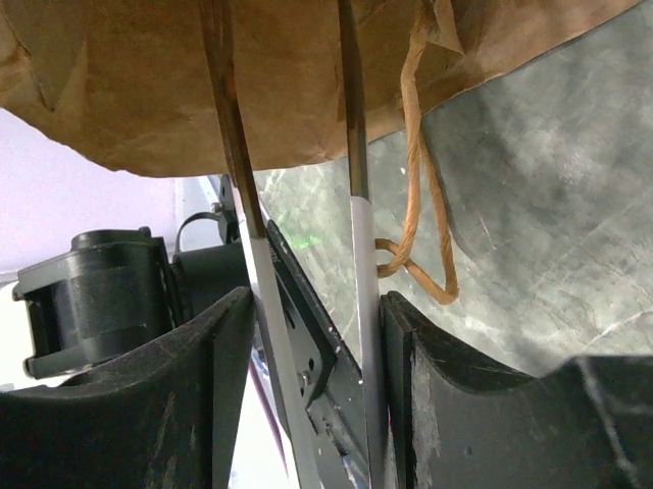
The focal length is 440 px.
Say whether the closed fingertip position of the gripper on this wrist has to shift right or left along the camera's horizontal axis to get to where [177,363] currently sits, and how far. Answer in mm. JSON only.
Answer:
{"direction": "left", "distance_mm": 25}

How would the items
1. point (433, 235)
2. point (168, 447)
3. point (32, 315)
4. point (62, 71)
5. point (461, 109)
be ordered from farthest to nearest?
point (32, 315) > point (433, 235) > point (461, 109) > point (62, 71) > point (168, 447)

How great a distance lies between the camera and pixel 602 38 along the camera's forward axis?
4.38 inches

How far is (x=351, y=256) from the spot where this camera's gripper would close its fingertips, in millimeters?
93

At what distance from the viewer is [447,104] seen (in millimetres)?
162

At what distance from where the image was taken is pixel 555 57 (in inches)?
4.84

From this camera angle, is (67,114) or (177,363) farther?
(67,114)

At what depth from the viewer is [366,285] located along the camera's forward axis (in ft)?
0.42

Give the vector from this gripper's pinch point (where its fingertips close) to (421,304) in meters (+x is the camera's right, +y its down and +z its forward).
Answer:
(0.045, 0.008, 0.045)

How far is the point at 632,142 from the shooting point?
109mm

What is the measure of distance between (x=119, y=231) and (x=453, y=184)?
21.7cm

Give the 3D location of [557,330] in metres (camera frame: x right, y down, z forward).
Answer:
(0.073, 0.027, 0.137)

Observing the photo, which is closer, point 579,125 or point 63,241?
point 579,125

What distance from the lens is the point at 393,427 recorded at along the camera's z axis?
113 millimetres

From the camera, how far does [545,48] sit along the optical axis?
0.12 meters

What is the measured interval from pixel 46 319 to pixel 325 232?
0.582 ft

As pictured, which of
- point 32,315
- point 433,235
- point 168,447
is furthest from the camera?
point 32,315

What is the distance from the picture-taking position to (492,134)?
0.15 metres

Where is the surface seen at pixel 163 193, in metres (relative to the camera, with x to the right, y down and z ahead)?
(-0.222, -0.070, 0.608)

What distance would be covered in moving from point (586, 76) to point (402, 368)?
0.09 m

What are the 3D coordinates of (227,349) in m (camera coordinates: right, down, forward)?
(-0.025, 0.027, 0.113)

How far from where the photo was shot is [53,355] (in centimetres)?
25.9

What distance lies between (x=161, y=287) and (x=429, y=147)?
195mm

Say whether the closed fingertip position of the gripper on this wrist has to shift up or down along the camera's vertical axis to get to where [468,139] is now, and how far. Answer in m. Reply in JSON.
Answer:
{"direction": "up", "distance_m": 0.055}

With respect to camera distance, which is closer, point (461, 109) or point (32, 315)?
point (461, 109)

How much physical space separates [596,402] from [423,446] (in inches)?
1.94
